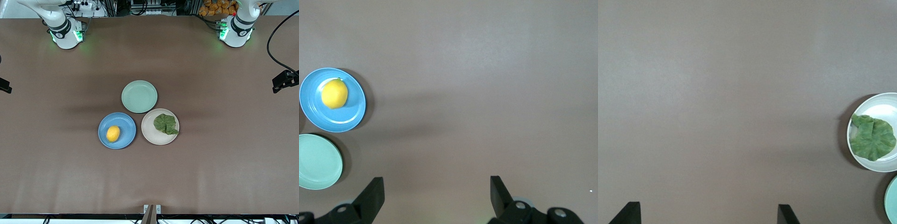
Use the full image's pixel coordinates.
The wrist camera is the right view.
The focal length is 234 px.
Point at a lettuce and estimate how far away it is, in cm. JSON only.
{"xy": [872, 137], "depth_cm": 58.0}
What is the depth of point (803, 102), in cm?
58.9
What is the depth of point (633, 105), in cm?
59.6
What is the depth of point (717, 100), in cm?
59.1
